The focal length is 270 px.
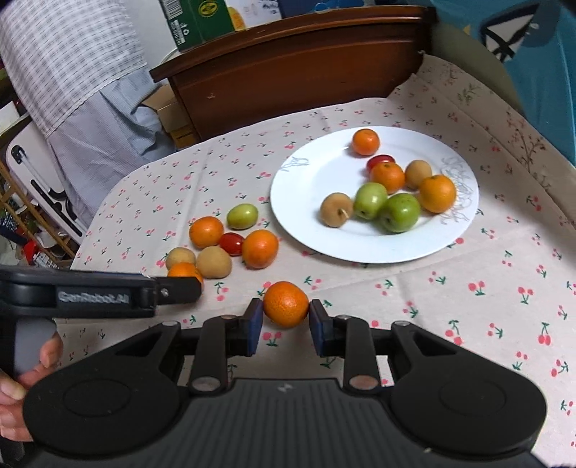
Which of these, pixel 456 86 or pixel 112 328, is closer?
pixel 112 328

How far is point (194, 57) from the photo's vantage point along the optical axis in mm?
350

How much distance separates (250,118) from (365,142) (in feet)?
0.885

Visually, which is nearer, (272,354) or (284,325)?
(284,325)

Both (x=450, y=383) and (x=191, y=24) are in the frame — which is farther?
(x=191, y=24)

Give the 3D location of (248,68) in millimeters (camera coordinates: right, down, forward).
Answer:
(-60, -289, 379)

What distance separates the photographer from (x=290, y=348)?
0.170m

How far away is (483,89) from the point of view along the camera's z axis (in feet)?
0.640

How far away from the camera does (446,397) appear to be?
45 millimetres

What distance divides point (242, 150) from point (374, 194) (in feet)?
0.766

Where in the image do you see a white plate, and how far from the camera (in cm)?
(309,187), 27.0 cm

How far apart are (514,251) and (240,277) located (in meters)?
0.234

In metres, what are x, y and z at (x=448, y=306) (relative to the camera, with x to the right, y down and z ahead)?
(0.112, 0.044, 0.155)

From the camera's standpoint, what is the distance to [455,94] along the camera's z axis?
249mm

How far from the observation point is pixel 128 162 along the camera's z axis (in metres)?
0.594

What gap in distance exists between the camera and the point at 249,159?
0.349m

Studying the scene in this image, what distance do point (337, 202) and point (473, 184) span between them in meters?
0.136

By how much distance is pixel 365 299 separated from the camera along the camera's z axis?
0.177m
